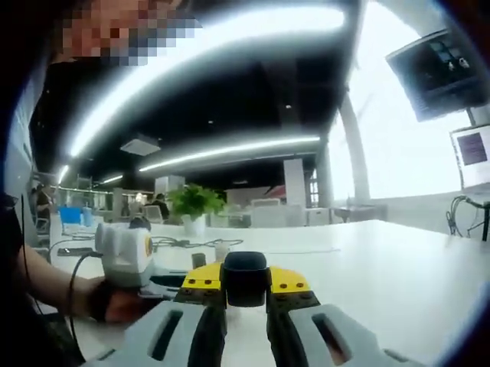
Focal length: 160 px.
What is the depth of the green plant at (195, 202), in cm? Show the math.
True size: about 19.2 cm
Opposite edges: (190, 184), (200, 215)
Size in the image = sqrt((200 - 190)^2 + (215 - 184)^2) = 33 px
Depth = focal length * true size / size in the image = 160 * 19.2 / 33 = 93.1 cm
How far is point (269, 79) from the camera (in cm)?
202.9
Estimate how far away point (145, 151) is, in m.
3.469
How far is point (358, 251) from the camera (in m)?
0.411
